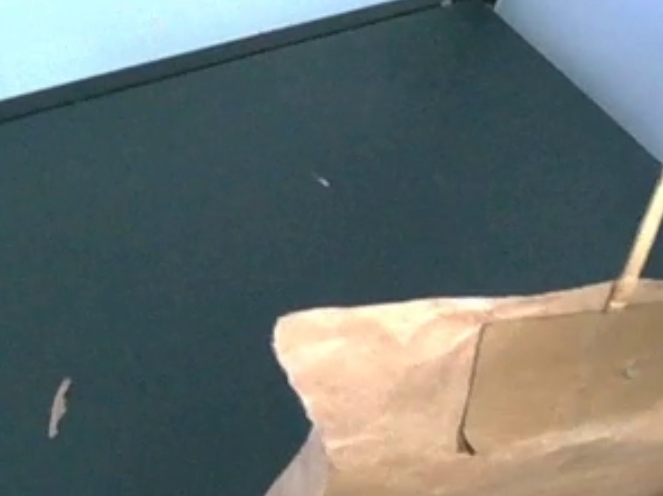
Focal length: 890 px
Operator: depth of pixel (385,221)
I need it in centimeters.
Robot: about 66.1 cm
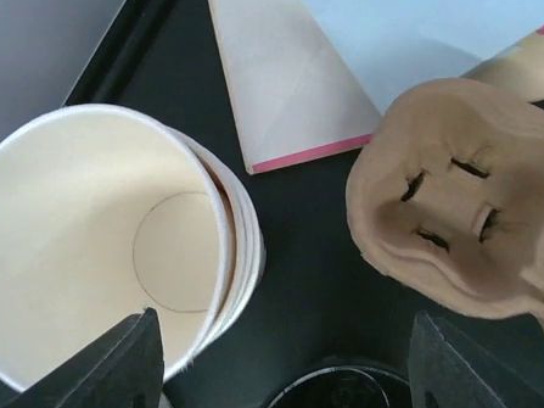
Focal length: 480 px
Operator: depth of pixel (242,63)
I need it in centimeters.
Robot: about 30.5 cm
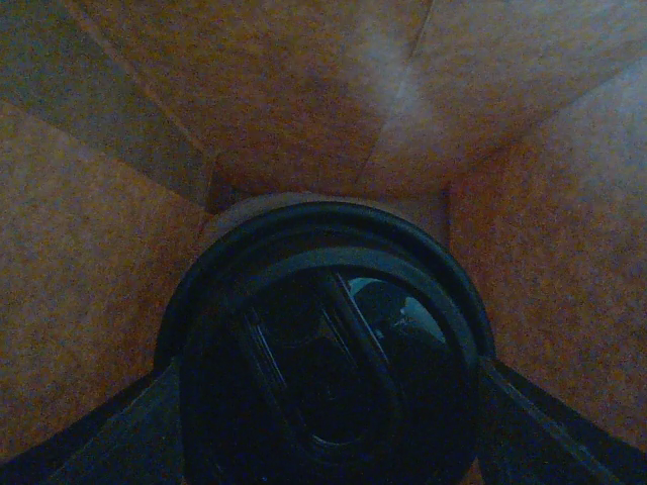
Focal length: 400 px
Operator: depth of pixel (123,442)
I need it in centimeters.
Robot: about 7.0 cm
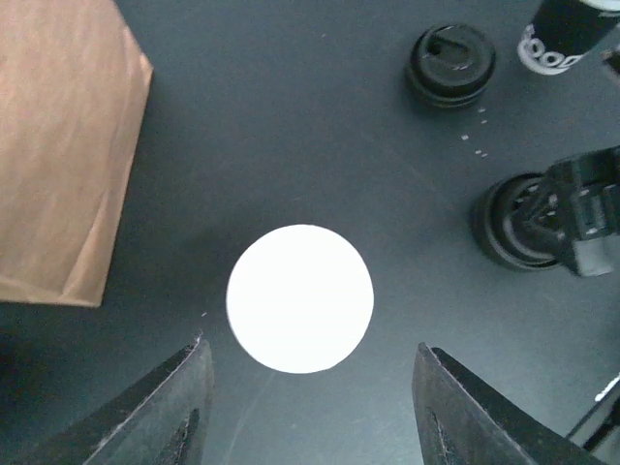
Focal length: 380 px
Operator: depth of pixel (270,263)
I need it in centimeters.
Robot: about 23.5 cm
